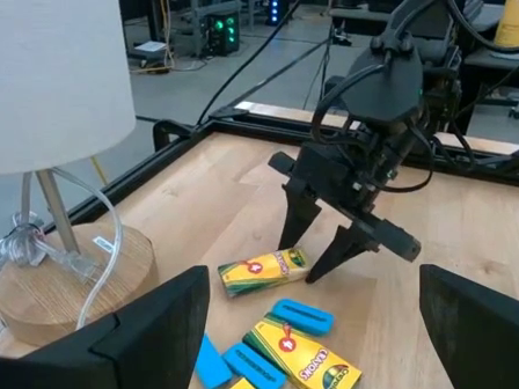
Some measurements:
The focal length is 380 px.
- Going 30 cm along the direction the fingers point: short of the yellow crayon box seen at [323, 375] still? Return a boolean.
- false
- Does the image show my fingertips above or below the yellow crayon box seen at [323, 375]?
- above
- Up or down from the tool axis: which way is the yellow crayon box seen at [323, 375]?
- down
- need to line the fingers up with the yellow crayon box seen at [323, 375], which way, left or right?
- right
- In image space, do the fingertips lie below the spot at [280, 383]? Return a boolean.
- false
